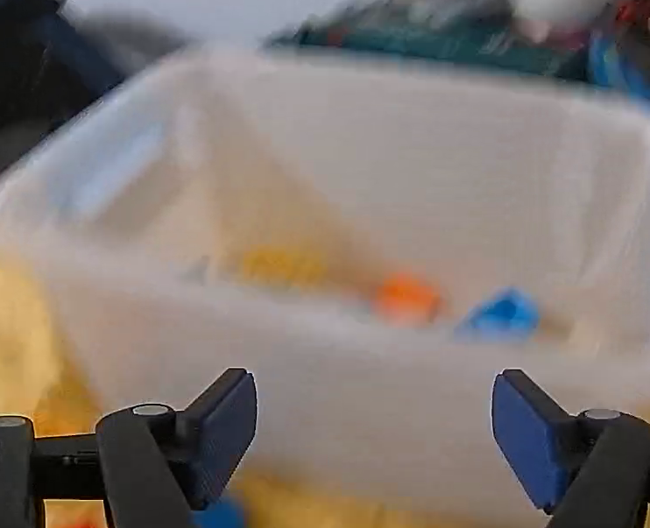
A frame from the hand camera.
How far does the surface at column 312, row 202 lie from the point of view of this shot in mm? 369 mm from the camera.
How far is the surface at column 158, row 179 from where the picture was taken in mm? 341 mm from the camera.
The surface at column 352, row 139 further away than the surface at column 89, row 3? no
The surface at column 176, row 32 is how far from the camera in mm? Around 998 mm.
